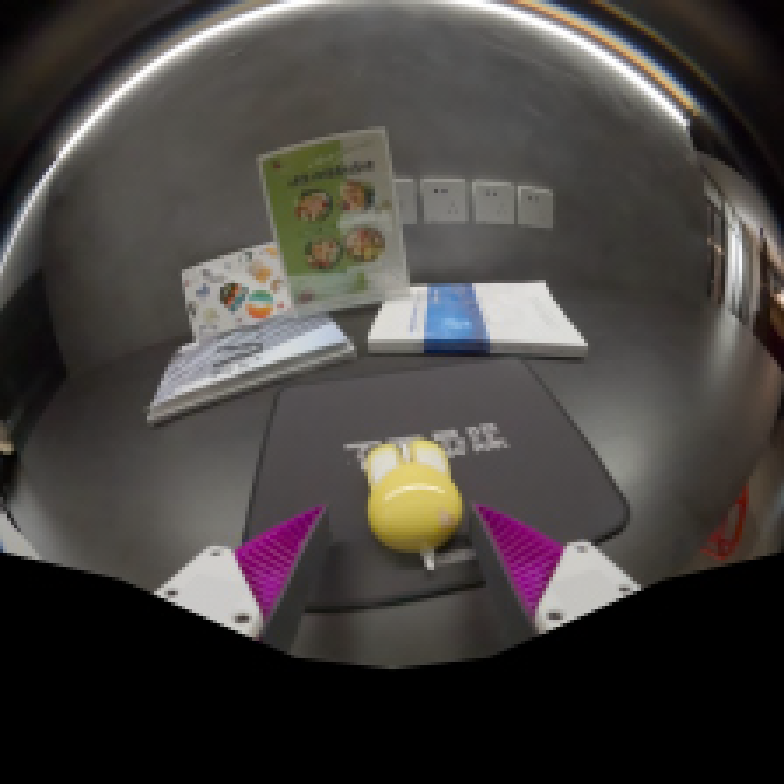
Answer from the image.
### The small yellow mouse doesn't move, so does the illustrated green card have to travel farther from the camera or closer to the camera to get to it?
closer

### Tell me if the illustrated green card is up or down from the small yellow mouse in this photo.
up

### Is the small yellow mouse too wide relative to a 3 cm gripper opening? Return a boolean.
true

